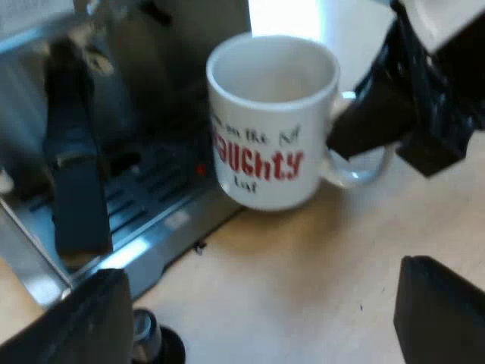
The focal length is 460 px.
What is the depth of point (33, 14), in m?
0.207
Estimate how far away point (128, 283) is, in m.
0.118
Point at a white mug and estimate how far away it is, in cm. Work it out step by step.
Location: (273, 83)
Endpoints: (262, 36), (314, 192)
Apparent size = √((314 - 262)² + (192 - 36)²) = 164 px
Actual size ≈ 11.3 cm
Distance = focal length × actual size / apparent size = 460 × 11.3 / 164 = 31.7 cm
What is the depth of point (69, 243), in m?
0.183
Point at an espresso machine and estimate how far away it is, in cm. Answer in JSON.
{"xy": [123, 142], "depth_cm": 41.9}
